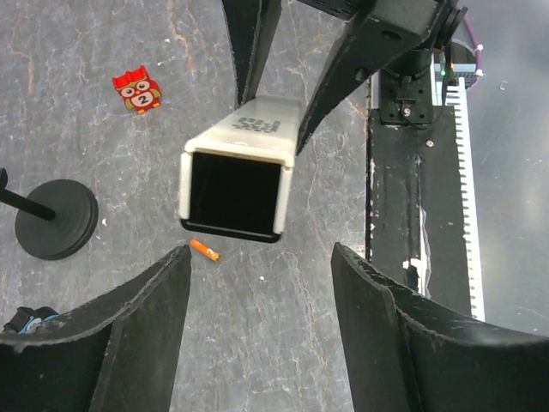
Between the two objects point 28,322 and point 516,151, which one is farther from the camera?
point 516,151

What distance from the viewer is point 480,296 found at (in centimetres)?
42.8

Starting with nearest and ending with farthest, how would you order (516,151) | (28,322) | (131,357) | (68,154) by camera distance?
(131,357) < (28,322) < (516,151) < (68,154)

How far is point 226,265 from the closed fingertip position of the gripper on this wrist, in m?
0.329

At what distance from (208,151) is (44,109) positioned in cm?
61.5

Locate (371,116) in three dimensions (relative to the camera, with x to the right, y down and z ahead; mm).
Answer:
(136, -125, 519)

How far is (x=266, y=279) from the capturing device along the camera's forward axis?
0.458 meters

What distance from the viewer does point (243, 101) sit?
0.635ft

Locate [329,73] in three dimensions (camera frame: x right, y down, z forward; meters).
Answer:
(0.024, -0.059, 0.164)

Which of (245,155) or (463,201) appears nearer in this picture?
(245,155)

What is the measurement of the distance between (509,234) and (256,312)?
0.320 m

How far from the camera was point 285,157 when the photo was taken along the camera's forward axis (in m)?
0.094

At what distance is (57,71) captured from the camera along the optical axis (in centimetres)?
60.2

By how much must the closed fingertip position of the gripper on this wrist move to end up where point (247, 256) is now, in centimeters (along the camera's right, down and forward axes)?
(-2.9, 4.4, 32.1)

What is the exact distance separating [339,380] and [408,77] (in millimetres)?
405

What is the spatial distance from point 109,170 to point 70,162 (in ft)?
0.214

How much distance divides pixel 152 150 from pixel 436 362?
52.6cm

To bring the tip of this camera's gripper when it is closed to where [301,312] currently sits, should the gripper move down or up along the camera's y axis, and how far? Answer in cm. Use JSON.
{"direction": "down", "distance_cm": 10.7}

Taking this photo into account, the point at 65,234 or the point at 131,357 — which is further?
the point at 65,234

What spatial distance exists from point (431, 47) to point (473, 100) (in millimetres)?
117

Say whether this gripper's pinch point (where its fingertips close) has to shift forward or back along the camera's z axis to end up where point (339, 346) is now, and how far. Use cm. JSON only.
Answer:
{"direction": "forward", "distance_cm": 27.6}

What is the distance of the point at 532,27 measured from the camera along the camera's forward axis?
54.4 centimetres

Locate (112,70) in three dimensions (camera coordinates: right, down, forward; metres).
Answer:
(-0.263, -0.220, 0.591)

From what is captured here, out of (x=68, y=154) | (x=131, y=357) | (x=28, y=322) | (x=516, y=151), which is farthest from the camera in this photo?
(x=68, y=154)

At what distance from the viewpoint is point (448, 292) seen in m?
0.431

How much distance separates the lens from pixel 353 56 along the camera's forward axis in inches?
5.85

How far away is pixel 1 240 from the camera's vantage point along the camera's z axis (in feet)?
1.662
